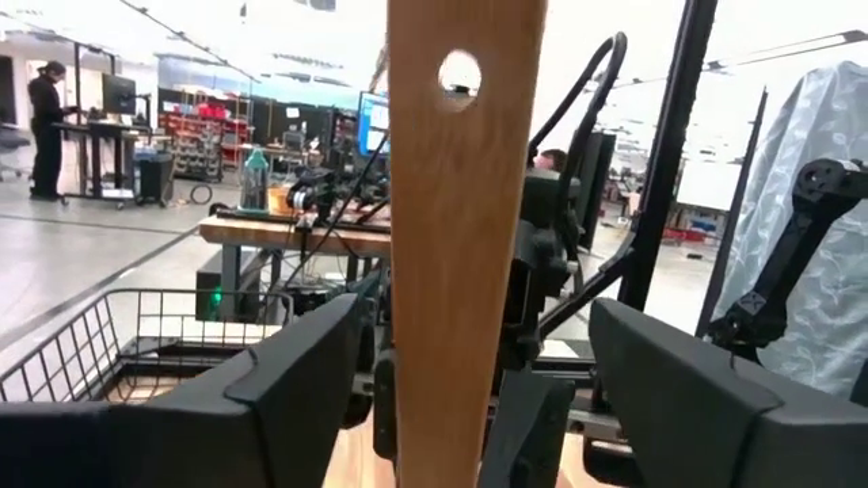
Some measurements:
Fingertips to the wooden handle: how far (inches)? Leave out the unit.
1.9
